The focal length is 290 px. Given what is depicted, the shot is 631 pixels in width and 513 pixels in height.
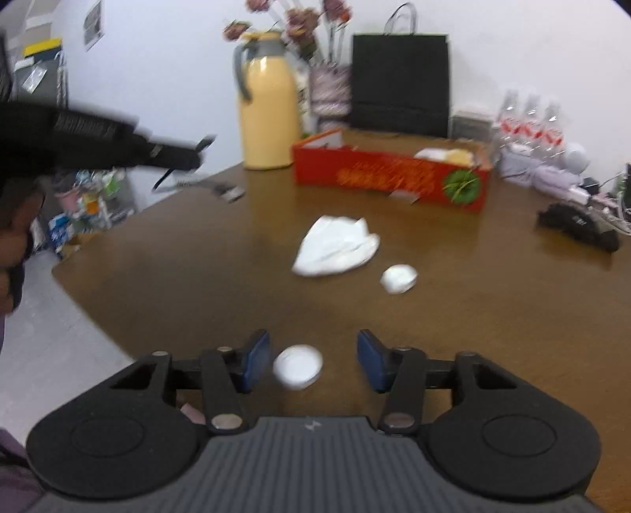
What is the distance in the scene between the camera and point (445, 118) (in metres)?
0.57

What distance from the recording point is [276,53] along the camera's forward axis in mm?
491

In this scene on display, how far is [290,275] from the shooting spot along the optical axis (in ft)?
0.92

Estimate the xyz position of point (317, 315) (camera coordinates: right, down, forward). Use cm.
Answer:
(0.1, 4.0, 23.5)

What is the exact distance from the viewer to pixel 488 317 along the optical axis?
0.712 feet

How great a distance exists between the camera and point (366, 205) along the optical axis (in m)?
0.41

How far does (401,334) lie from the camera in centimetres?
21.3

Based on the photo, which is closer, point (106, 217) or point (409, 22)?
point (409, 22)

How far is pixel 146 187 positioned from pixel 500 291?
1753 mm

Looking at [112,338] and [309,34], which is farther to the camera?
[309,34]

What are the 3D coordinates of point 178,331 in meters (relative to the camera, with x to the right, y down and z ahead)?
(-0.115, 0.056, 0.224)

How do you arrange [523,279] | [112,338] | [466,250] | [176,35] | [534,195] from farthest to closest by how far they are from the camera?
[176,35], [534,195], [466,250], [523,279], [112,338]

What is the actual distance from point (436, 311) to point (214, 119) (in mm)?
1116

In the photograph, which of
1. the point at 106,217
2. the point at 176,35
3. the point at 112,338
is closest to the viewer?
the point at 112,338

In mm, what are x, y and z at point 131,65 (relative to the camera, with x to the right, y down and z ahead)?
(-967, -1046, 1048)

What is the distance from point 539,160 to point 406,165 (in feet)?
1.31

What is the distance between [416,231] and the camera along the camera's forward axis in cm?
34.5

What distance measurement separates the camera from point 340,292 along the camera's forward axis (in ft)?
0.85

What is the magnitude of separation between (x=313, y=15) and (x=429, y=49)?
0.908ft

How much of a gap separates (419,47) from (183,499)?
29.68 inches

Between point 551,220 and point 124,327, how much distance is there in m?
0.56

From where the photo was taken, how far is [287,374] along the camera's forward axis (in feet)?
0.61

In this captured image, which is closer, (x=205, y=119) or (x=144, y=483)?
(x=144, y=483)
